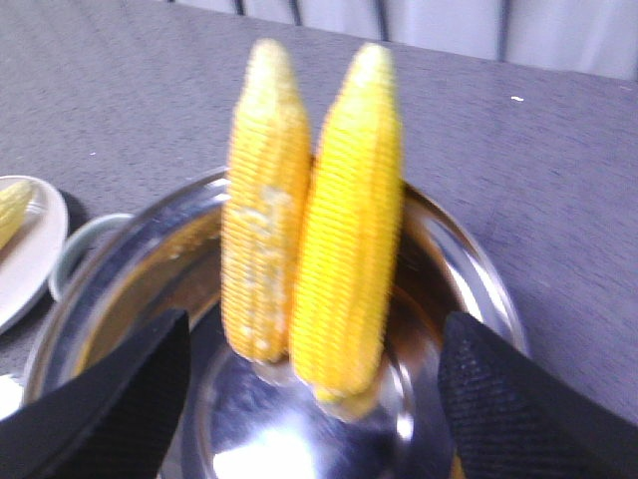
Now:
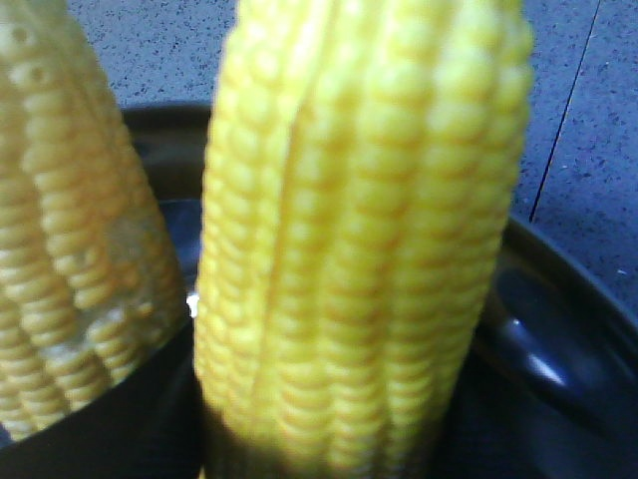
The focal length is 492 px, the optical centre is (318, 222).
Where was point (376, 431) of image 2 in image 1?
[376, 258]
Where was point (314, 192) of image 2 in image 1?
[369, 171]
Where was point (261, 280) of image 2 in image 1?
[349, 198]
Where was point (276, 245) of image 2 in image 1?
[356, 187]
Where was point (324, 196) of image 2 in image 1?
[372, 173]
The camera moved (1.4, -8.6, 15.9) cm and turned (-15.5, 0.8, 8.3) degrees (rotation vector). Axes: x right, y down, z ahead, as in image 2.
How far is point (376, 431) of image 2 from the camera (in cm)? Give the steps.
In image 1: (376, 258)
Lens distortion: small
Corrected for the turn = (376, 258) rotated by (15.5, -0.8, -8.3) degrees = (365, 116)
Shift in y = 116 - 431 = -315 px
Pixels from centre = 116 - 222 = -106 px
Depth = (focal length * move down - pixels from centre * move ahead) / shift = (492 * (-8.6) - (-106) * 15.9) / (-315) = (-4231.2 - (-1685.4)) / (-315) = -2545.8 / (-315) = 8.1 cm
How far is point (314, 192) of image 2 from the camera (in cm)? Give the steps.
In image 1: (369, 171)
Lens distortion: small
Corrected for the turn = (369, 171) rotated by (15.5, -0.8, -8.3) degrees = (347, 23)
Shift in y = 23 - 192 = -169 px
Pixels from centre = 23 - 222 = -199 px
Depth = (focal length * move down - pixels from centre * move ahead) / shift = (492 * (-8.6) - (-199) * 15.9) / (-169) = (-4231.2 - (-3164.1)) / (-169) = -1067.1 / (-169) = 6.3 cm
